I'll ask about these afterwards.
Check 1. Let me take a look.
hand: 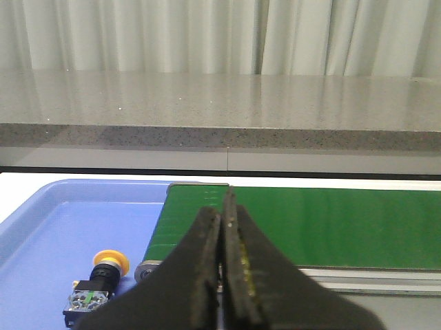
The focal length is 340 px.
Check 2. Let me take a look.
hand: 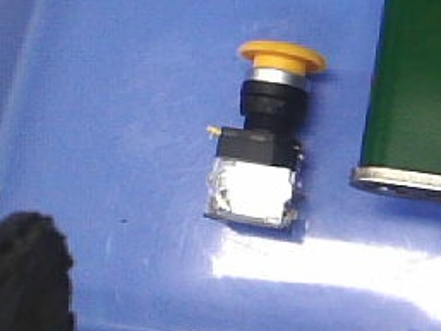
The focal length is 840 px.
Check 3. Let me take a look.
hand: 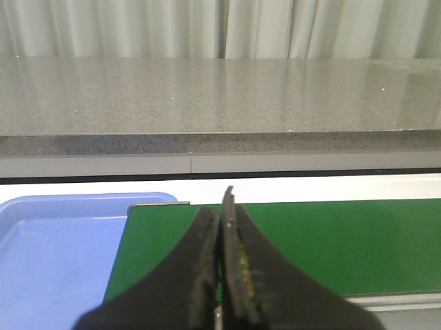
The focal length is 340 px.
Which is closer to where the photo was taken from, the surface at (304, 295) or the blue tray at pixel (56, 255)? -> surface at (304, 295)
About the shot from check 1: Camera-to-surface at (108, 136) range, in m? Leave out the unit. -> 0.583
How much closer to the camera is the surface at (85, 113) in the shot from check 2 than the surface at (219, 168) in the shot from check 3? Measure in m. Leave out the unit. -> 0.205
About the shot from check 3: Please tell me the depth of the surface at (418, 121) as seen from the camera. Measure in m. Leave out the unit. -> 0.643
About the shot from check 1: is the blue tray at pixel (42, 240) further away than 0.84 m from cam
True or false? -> False
